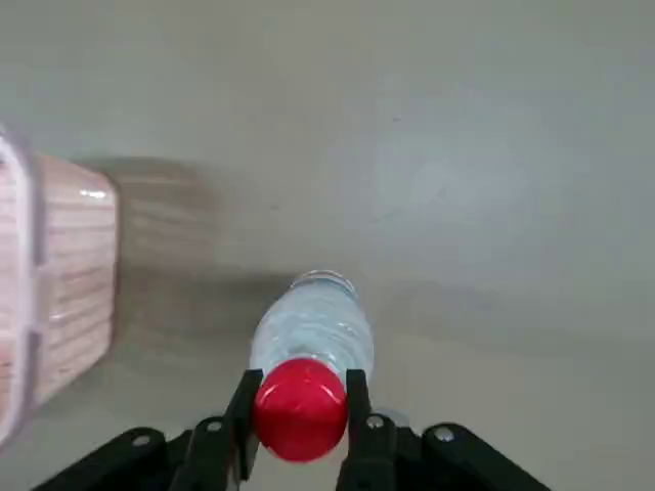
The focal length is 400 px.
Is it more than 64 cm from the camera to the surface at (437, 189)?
no

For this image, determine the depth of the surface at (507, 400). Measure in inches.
Maybe 19.0 in.

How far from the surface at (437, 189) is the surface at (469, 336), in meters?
It's about 0.181 m.

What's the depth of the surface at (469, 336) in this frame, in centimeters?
48.0 cm or so.

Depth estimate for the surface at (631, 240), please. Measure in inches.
Maybe 18.3 in.

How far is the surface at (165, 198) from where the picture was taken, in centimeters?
It's about 48.2 cm away.

